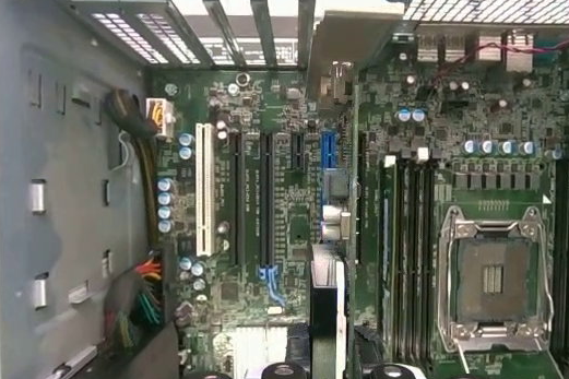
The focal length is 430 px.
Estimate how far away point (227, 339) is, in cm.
29.5
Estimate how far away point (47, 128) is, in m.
0.177
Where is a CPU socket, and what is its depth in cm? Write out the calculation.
Location: (494, 297)
Edge pixels: (494, 221), (494, 344)
Size in pixels = 344 − 221 = 123 px
Physical size ≈ 8.4 cm
Depth = focal length × physical size ÷ size in pixels = 430 × 8.4 ÷ 123 = 29.4 cm
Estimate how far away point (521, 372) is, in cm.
30.4
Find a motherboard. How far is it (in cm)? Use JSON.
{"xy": [460, 182], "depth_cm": 29.1}
